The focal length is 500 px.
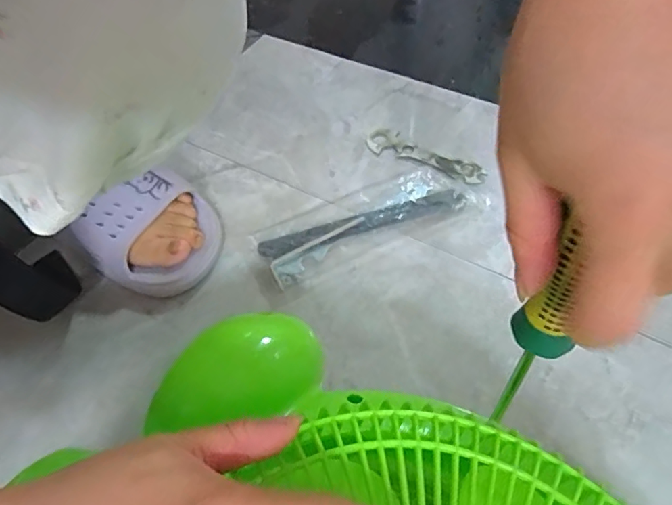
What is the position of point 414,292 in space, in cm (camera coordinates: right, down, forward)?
(6.7, 3.4, 42.4)

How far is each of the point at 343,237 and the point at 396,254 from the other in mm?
51

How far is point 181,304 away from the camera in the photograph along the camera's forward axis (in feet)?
1.43

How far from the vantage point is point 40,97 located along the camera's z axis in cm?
17.2

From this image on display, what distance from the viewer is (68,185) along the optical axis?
20.3 cm

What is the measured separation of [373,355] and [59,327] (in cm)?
27.0

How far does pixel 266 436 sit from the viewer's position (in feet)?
0.67

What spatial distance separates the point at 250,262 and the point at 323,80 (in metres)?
0.27

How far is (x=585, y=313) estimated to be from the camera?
150 millimetres

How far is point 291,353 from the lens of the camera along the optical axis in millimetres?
320

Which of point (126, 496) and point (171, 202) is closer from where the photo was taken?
point (126, 496)

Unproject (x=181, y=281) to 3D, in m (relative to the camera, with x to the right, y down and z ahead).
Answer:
(-0.135, 0.026, 0.436)

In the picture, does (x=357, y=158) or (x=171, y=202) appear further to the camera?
(x=357, y=158)

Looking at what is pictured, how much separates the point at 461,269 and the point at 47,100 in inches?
13.52

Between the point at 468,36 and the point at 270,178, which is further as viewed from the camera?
the point at 468,36

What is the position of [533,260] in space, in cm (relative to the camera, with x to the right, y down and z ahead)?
(6.7, 0.3, 16.9)

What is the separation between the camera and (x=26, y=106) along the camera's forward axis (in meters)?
0.18

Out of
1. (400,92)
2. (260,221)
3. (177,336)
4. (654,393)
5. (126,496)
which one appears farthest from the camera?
(400,92)

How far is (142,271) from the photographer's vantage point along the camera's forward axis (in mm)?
437

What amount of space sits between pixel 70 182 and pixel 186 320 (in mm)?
246

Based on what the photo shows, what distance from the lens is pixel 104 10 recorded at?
0.15m

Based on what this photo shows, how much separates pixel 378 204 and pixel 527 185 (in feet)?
1.06

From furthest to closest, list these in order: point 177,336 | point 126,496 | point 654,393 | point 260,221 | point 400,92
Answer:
point 400,92, point 260,221, point 177,336, point 654,393, point 126,496
